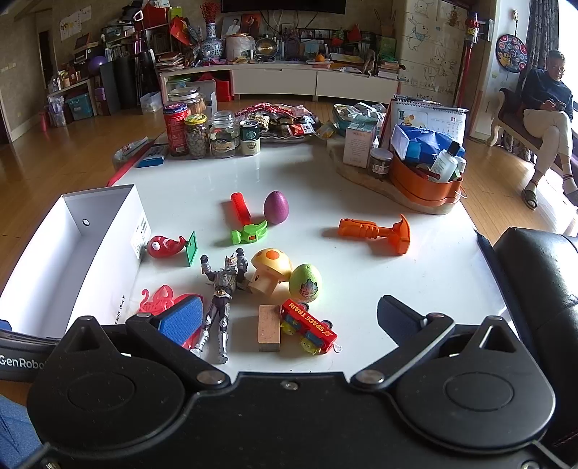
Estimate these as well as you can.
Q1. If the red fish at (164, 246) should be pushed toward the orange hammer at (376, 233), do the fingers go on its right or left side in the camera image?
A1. Left.

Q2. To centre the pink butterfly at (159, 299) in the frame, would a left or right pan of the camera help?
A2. Left.

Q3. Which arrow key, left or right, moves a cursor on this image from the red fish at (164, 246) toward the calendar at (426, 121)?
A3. Right.

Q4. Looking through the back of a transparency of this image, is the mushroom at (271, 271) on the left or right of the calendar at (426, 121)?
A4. Right.

